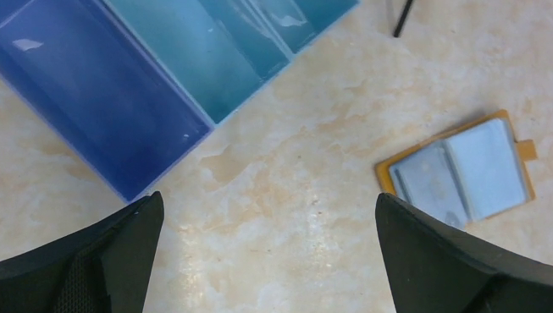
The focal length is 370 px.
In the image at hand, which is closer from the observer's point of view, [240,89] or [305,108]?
[240,89]

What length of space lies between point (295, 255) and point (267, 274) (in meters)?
0.032

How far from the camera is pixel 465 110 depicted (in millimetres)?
393

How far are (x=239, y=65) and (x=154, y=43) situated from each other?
0.072m

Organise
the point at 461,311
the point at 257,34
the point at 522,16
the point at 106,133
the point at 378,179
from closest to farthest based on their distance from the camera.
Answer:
the point at 461,311 → the point at 257,34 → the point at 106,133 → the point at 378,179 → the point at 522,16

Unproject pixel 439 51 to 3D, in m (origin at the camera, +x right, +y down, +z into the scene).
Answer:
(0.170, -0.110, 0.383)

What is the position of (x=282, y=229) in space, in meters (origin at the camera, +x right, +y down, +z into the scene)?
(0.005, 0.067, 0.334)

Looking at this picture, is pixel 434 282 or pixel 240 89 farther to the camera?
pixel 240 89

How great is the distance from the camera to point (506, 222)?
0.411 meters

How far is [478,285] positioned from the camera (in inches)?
3.01

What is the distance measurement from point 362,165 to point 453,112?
121 mm

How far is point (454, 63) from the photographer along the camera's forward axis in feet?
1.273

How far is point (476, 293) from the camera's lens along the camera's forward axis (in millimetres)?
77

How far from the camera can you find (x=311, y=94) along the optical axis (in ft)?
1.117

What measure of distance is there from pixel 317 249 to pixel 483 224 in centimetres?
19.6

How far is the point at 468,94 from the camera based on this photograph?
0.394 meters

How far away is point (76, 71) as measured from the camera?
280 mm

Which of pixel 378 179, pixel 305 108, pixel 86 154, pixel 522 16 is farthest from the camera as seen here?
pixel 522 16

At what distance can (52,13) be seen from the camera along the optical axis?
27.5cm

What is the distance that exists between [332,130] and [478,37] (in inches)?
7.93

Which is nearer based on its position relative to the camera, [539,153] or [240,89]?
[240,89]

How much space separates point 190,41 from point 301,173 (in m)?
0.151

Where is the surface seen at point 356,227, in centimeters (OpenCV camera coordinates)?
(7.7, 6.8, 35.6)
